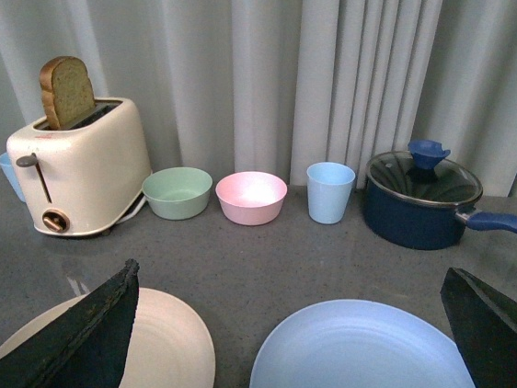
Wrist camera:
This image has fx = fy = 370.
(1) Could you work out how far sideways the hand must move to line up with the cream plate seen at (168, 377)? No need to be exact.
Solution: 10 cm left
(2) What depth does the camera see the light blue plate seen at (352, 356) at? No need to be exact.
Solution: 38 cm
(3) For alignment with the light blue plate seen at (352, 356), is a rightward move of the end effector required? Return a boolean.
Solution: True
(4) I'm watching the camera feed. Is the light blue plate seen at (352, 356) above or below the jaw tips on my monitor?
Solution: Below
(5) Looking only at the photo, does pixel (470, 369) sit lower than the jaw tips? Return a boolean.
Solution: True
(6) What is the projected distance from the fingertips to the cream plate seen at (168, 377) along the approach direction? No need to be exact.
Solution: 14 cm
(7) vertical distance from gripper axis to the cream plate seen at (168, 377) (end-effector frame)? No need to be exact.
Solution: 26 cm down
